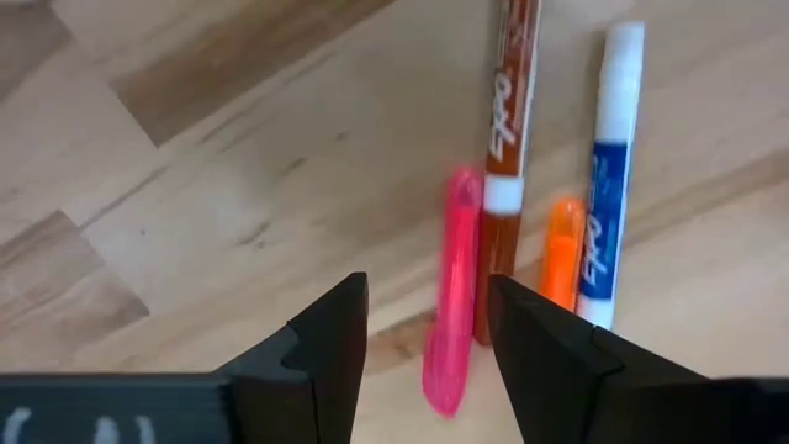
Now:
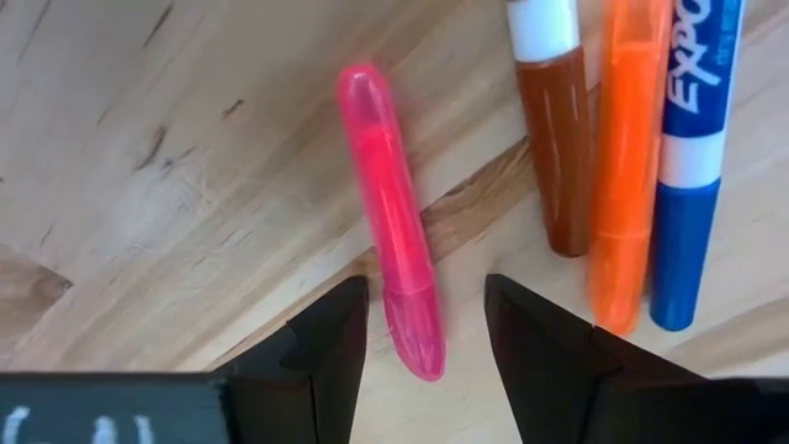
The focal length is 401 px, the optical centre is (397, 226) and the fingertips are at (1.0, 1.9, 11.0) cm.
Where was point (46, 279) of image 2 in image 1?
[132, 306]
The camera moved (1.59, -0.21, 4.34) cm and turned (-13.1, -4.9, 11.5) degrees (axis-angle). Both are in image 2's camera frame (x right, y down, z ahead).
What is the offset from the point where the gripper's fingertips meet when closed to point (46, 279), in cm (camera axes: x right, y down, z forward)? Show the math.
Same point in image 1: (132, 306)
Lens distortion: small
Corrected for the turn = (132, 306) rotated by (13.1, 4.9, -11.5) degrees = (196, 256)
Shift in x = 196 - 46 = 150 px
Pixels from centre = 196 - 397 = -201 px
Depth = (focal length · move right - pixels from centre · move ahead) / shift = (401 · 1.59 - (-201) · 4.34) / 150 = (637.59 - (-872.34)) / 150 = 1509.93 / 150 = 10.1 cm
Right of the camera ≈ -9.0 cm
Down from the camera ≈ 1.4 cm
From the fingertips = (right, down, depth) - fingertips = (-9.0, 1.4, 10.1) - (1.0, 1.9, 11.0) = (-10.0, -0.5, -0.9) cm
Would closing now pinch that exact spot? no
